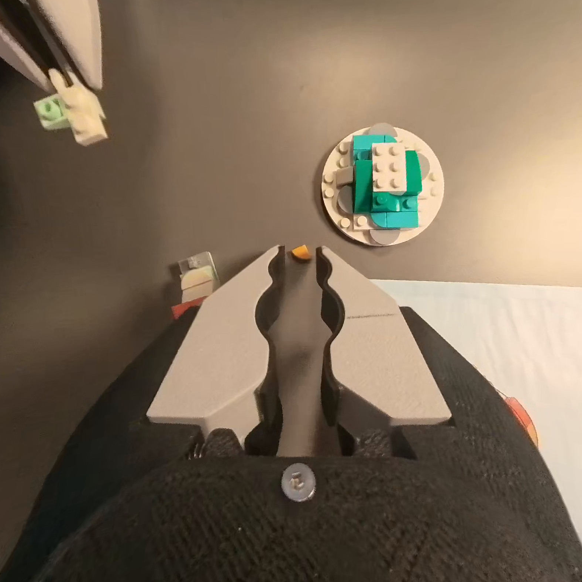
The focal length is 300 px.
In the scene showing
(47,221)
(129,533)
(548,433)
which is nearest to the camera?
(129,533)

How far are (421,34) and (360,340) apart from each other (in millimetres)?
178

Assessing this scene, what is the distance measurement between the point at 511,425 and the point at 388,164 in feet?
0.39

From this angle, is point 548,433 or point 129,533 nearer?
point 129,533

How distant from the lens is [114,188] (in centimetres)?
16.7

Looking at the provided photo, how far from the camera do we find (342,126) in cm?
15.7

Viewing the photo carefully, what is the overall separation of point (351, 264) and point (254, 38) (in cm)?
13.8

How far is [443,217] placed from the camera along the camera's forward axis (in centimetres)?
15.4

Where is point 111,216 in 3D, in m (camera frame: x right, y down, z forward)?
(-0.099, -0.042, 0.167)

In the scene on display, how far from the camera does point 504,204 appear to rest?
0.497 feet

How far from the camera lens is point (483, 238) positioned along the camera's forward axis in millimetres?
152

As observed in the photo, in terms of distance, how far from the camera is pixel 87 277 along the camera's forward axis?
168 millimetres

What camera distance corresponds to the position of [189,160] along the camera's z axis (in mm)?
164

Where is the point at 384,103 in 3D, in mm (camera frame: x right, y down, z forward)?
(52, -103, 156)

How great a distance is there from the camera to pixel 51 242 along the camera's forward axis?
169mm

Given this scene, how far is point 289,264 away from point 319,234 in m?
0.02

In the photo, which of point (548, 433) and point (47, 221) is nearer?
point (548, 433)

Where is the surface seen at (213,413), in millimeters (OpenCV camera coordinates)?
(-17, 26, 67)

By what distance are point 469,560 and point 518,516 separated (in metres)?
0.01

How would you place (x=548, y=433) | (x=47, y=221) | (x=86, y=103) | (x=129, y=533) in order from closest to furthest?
1. (x=129, y=533)
2. (x=86, y=103)
3. (x=548, y=433)
4. (x=47, y=221)

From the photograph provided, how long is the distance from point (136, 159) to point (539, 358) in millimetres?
235

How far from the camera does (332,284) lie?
10.6 cm

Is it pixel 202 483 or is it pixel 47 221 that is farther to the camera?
pixel 47 221
